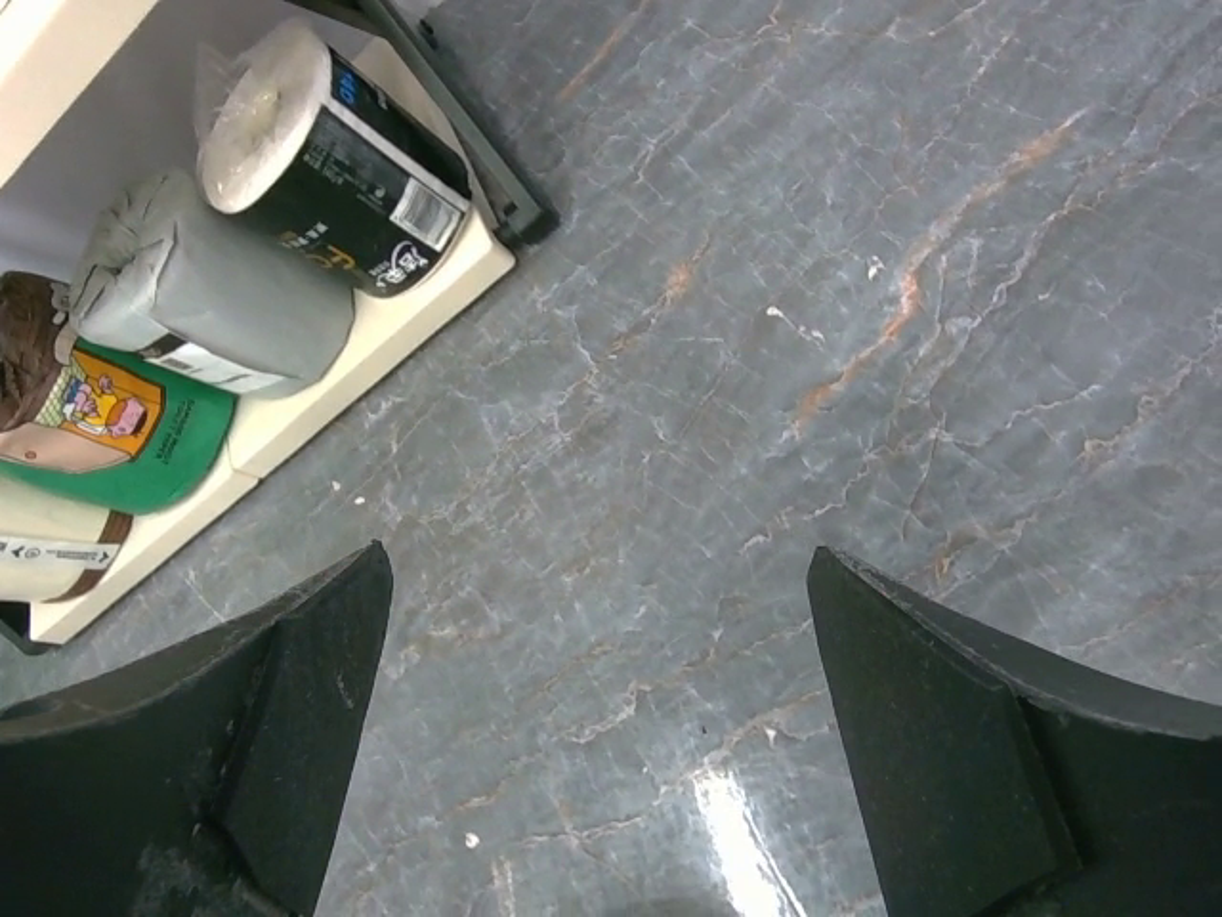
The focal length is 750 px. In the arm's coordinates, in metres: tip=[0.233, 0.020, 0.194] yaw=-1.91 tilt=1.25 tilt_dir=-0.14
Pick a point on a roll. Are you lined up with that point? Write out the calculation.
Roll: at (180, 287)
Spot straight below the gripper: (828, 638)
Offset right in the image ≈ -0.269 m
Offset up in the image ≈ 0.173 m
Image right, in the arm's axes = (cos(yaw), sin(yaw)) = (cos(-1.91), sin(-1.91)) = (-0.333, -0.943)
Image up, in the arm's axes = (-sin(yaw), cos(yaw)) = (0.943, -0.333)
Move = offset right × image right + offset up × image up = -0.269 × (-0.333, -0.943) + 0.173 × (0.943, -0.333) = (0.253, 0.196) m
Goal = tip + move = (0.233, 0.020) + (0.253, 0.196) = (0.486, 0.216) m
Length of the move = √(0.253² + 0.196²) = 0.320 m
Lined up (within 0.02 m)? 0.320 ≥ 0.02, so no
